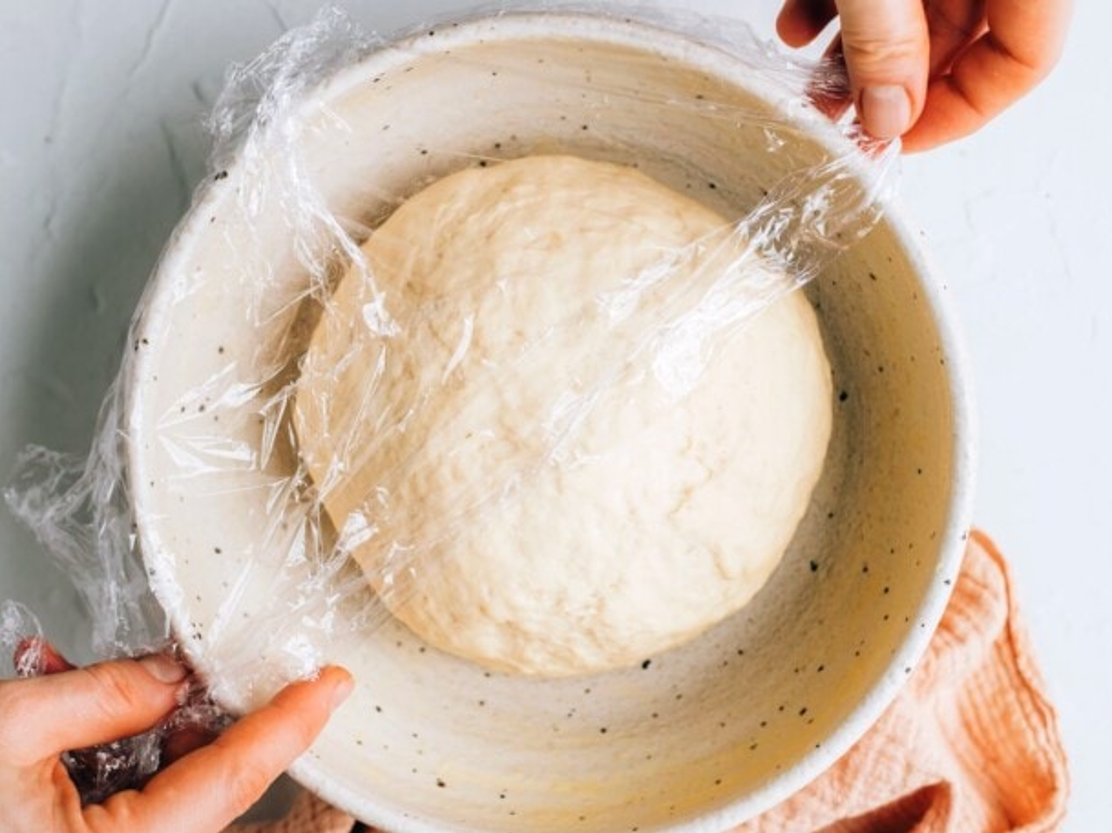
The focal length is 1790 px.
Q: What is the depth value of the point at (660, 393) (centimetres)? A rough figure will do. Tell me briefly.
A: The point at (660, 393) is at a depth of 56 cm.
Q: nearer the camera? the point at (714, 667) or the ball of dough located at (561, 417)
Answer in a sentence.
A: Depth-wise, of the point at (714, 667) and the ball of dough located at (561, 417), the nearer is the ball of dough located at (561, 417).
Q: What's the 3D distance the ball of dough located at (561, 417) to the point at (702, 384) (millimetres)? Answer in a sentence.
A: The real-world distance between the ball of dough located at (561, 417) and the point at (702, 384) is approximately 47 mm.
